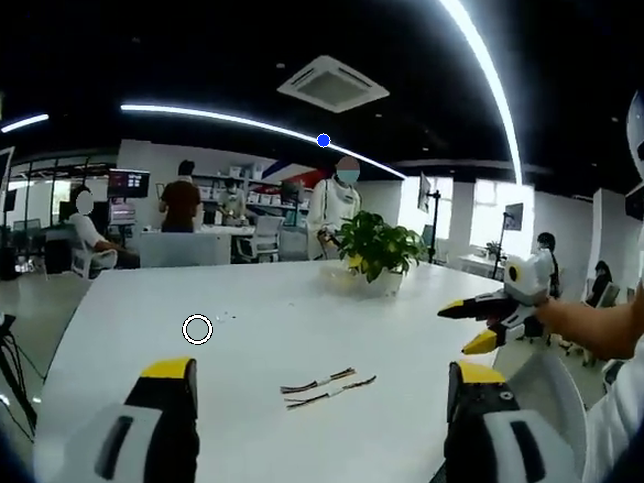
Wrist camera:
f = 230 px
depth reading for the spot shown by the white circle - 0.48 m.
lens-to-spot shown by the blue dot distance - 4.49 m.
